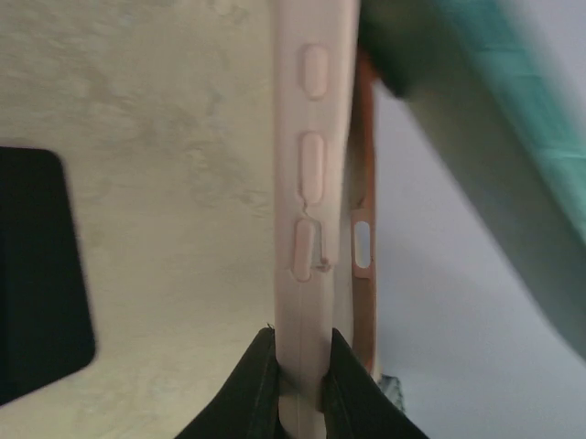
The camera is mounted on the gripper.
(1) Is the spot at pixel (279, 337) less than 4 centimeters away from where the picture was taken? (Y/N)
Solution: N.
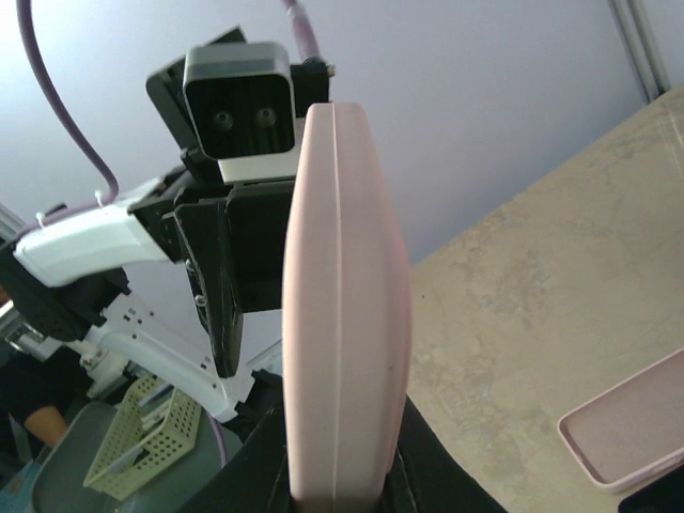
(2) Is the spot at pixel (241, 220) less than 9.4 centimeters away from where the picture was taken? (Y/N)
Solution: N.
